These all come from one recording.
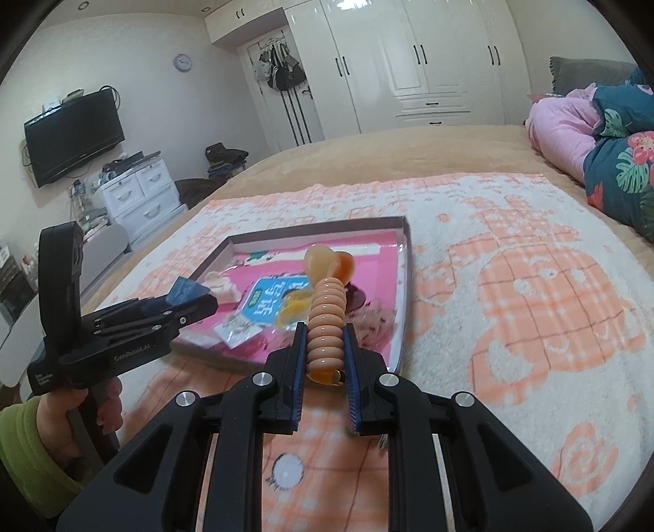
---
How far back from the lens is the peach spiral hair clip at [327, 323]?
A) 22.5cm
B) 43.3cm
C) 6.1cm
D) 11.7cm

D

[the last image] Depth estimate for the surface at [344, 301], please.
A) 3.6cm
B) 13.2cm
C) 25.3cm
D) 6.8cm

B

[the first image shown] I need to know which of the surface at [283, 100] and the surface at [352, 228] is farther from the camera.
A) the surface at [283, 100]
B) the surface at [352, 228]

A

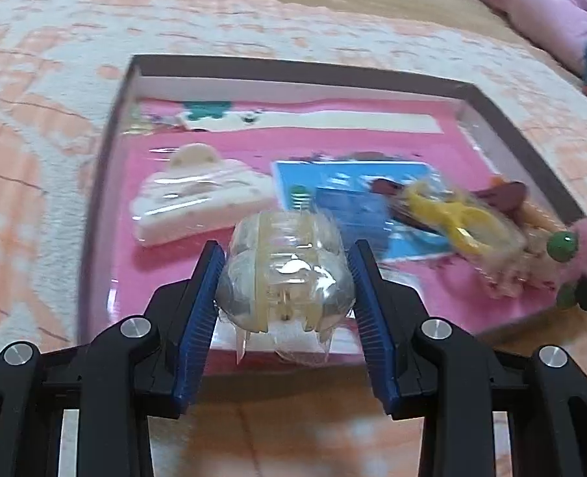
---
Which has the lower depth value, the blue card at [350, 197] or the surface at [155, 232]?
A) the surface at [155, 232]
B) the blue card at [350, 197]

A

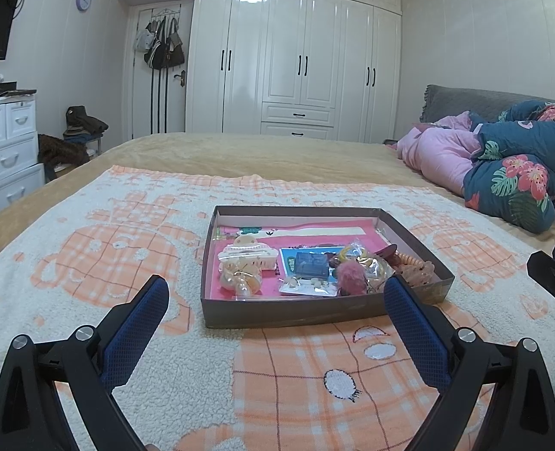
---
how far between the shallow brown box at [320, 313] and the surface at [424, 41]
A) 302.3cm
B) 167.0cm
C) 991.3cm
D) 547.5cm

A

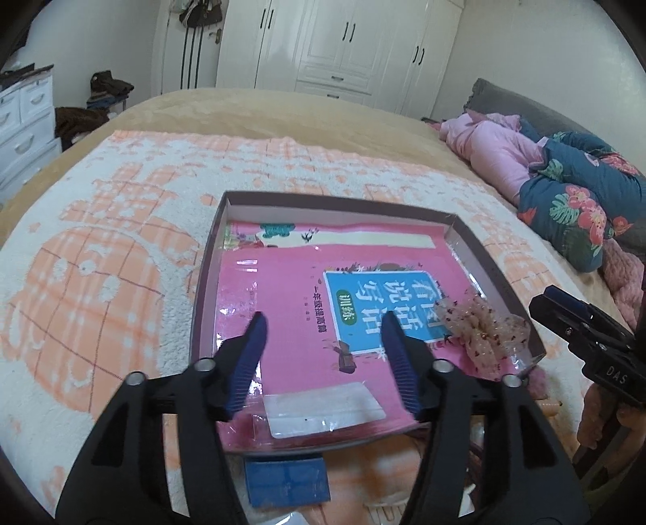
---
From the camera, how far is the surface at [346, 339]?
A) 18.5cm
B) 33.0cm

A

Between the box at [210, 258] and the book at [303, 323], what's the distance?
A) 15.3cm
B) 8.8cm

B

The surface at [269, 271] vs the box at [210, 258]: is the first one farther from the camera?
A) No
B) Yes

B

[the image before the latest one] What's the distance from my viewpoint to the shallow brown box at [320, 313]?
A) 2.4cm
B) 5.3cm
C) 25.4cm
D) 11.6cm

C

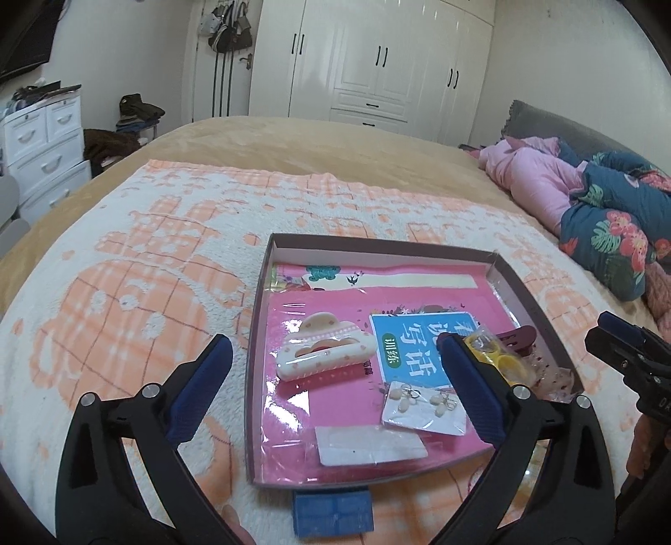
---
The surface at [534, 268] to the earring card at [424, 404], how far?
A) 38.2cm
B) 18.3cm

A

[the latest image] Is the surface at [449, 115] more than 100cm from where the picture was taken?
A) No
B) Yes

B

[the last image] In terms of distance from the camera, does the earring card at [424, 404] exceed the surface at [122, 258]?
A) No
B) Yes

A

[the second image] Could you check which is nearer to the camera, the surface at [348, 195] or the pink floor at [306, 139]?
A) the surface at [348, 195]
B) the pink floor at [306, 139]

A

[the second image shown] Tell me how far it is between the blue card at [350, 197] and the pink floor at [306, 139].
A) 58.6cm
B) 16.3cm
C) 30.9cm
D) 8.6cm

D

